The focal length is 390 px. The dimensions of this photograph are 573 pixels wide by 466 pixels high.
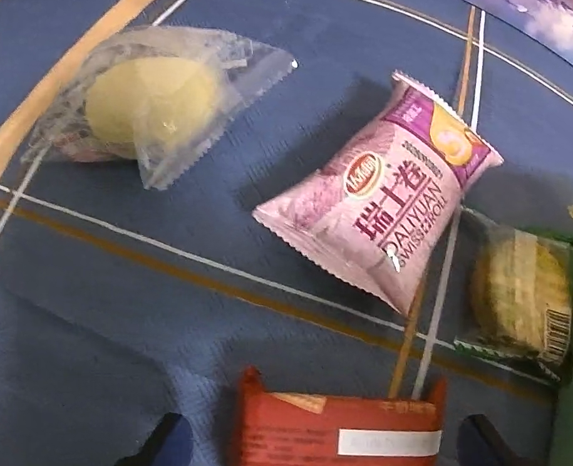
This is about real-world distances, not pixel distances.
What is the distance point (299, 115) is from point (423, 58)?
0.102m

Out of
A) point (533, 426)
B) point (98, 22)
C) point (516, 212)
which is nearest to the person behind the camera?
point (533, 426)

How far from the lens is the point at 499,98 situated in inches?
8.40

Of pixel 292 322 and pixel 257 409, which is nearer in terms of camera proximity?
pixel 257 409

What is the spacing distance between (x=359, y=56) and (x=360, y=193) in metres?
0.124

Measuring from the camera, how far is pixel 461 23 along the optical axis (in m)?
0.249

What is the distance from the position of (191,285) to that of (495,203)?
150 millimetres

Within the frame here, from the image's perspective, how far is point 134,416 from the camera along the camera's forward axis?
12.2 centimetres

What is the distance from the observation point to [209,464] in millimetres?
117

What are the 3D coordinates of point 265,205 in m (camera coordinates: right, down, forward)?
(-0.008, -0.010, 0.138)

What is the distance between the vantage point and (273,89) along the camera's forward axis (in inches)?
7.52

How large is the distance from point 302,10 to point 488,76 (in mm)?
130

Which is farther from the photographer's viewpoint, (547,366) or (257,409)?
(547,366)

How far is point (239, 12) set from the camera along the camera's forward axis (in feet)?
0.725

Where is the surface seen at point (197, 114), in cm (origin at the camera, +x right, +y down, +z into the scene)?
(-3.5, -4.7, 14.4)

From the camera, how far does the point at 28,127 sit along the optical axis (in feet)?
0.570

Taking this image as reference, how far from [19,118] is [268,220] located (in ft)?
0.547

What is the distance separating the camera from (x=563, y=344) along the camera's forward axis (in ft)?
0.418

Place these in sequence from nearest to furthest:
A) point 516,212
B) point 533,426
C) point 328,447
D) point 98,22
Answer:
point 328,447 < point 533,426 < point 516,212 < point 98,22

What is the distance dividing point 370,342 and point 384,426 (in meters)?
0.040

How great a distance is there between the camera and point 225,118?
0.496 feet

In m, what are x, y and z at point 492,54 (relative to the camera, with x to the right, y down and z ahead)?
(0.145, -0.142, 0.236)

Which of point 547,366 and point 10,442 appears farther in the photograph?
point 547,366
